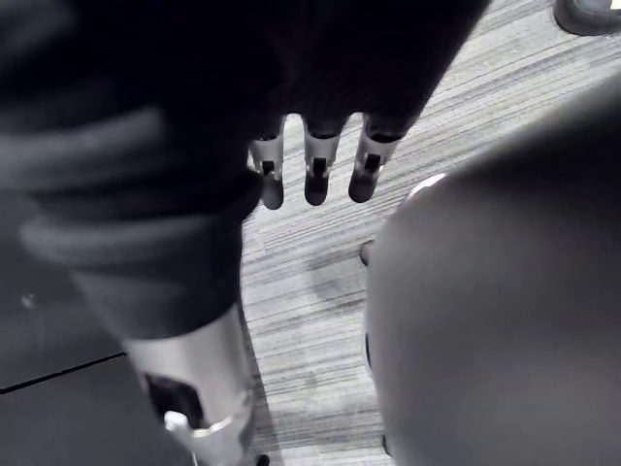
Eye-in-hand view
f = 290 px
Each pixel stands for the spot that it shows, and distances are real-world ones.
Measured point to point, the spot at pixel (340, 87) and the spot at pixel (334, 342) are 55 centimeters apart.
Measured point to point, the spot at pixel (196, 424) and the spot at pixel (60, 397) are 34 centimeters apart.
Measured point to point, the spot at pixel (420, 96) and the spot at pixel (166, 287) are 8 centimeters apart.
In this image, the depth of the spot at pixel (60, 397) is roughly 31 centimeters.
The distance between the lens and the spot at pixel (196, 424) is 8 centimeters.
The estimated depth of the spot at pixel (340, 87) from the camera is 7 centimeters.
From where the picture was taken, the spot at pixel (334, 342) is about 57 centimeters away.
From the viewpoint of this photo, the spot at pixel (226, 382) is 8 centimeters away.
